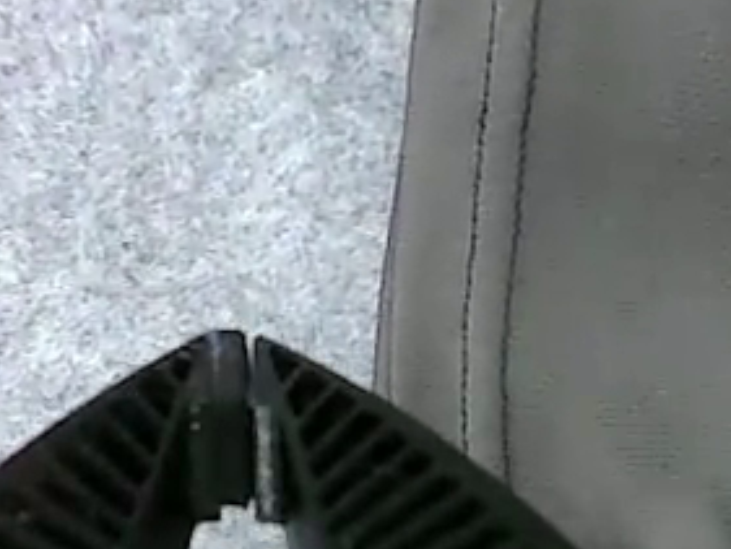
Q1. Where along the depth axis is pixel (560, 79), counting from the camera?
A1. 18.2 centimeters.

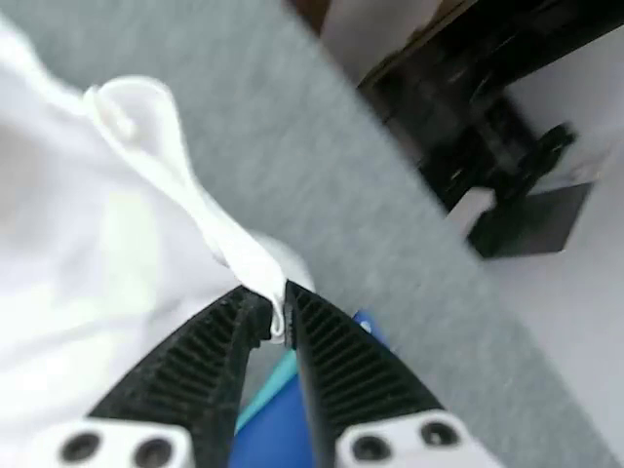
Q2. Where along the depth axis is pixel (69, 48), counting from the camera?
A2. 29.4 centimeters.

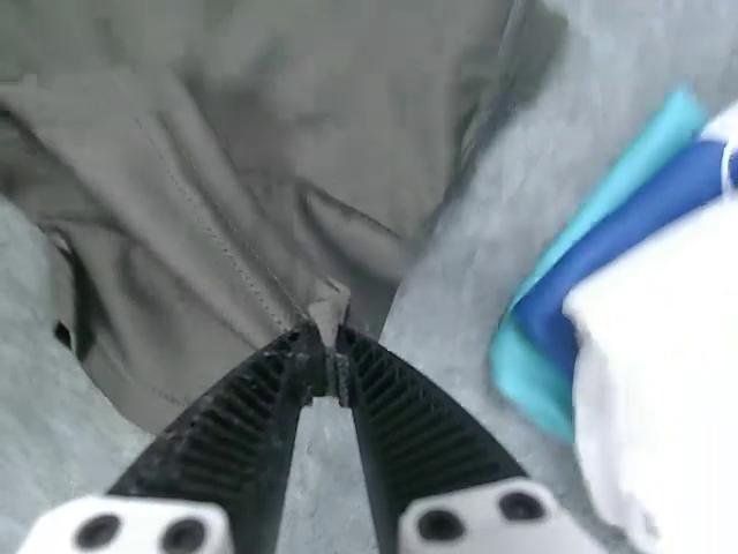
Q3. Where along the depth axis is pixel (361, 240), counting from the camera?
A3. 21.1 centimeters.

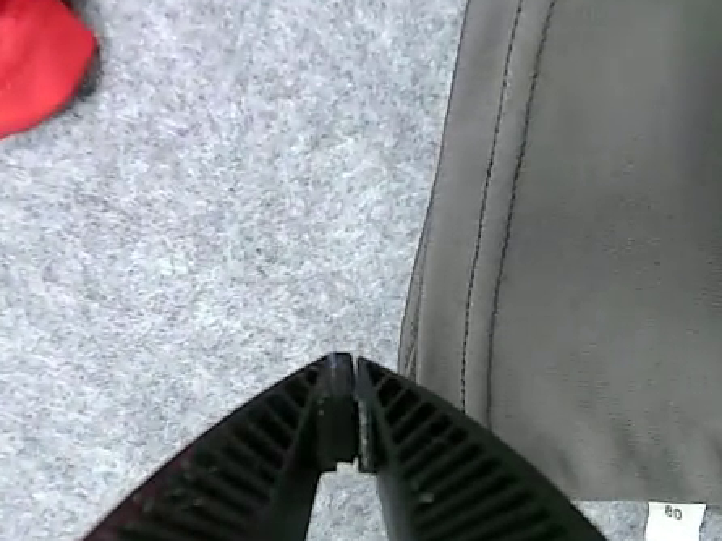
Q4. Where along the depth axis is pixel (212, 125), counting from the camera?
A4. 17.3 centimeters.

